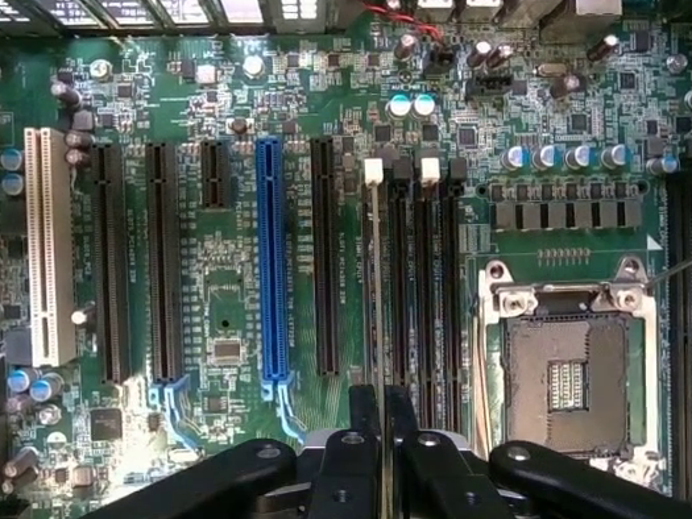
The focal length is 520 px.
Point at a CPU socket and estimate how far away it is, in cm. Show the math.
Pixel: (566, 376)
Endpoints: (486, 359), (658, 355)
Size in the image = sqrt((658 - 486)**2 + (359 - 355)**2) = 172 px
Actual size ~ 7.2 cm
Distance = focal length * actual size / size in the image = 520 * 7.2 / 172 = 21.8 cm
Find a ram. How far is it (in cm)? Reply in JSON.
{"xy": [374, 306], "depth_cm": 20.2}
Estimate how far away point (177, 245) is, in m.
0.198
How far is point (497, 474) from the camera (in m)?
0.098
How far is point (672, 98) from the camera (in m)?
0.210
